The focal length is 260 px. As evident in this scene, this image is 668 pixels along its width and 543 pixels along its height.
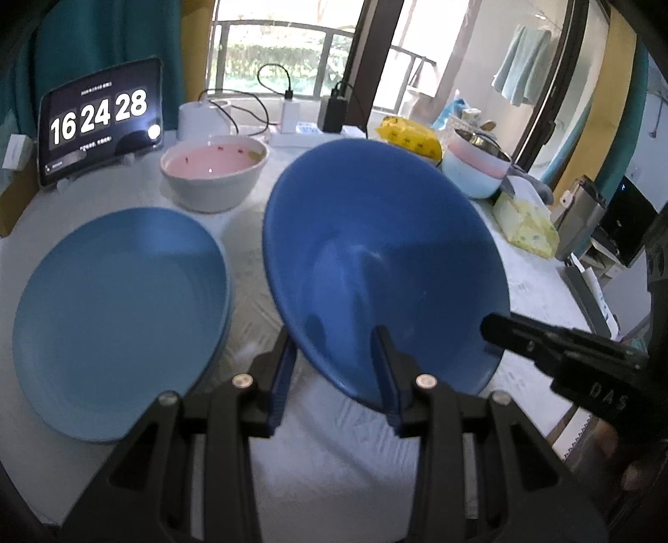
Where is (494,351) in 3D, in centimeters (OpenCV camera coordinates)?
(10.0, 5.0, 12.9)

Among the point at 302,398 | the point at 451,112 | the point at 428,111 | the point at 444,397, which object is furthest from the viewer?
the point at 428,111

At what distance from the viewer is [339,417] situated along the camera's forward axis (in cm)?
14.7

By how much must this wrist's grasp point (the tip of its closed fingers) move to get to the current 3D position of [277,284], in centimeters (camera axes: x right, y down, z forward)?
(-1.9, -3.0, -4.0)

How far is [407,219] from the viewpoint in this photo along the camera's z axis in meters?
0.193

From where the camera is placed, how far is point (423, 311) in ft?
0.613

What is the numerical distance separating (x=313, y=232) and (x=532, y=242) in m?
0.384

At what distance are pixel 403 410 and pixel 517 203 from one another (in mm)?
408

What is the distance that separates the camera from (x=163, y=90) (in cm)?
28.6

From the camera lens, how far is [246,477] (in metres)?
0.045

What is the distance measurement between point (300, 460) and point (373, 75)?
67.0 cm

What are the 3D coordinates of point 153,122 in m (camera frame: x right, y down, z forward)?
(-0.289, -0.237, 0.286)

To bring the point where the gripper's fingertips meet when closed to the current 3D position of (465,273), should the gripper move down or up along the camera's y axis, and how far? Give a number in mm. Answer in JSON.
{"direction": "up", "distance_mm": 32}

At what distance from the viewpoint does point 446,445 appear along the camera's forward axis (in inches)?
1.94

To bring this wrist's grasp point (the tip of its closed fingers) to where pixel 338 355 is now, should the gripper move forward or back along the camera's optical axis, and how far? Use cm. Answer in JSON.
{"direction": "forward", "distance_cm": 2.3}

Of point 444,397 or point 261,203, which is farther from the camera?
point 261,203

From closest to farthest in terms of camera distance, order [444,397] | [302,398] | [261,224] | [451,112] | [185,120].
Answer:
[444,397] < [302,398] < [261,224] < [185,120] < [451,112]

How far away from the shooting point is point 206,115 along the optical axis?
1.042 feet

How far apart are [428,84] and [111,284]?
2.517 metres

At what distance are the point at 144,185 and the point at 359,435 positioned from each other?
0.362 metres

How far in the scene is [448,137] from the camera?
1.606ft

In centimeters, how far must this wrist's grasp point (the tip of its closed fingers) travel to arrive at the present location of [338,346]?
3.2

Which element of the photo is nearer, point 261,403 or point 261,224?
point 261,403

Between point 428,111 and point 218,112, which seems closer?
point 218,112

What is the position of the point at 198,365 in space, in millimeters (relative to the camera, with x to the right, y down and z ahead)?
(-85, 61, 138)

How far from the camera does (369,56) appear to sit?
0.424 metres

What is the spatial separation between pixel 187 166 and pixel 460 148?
15.83 inches
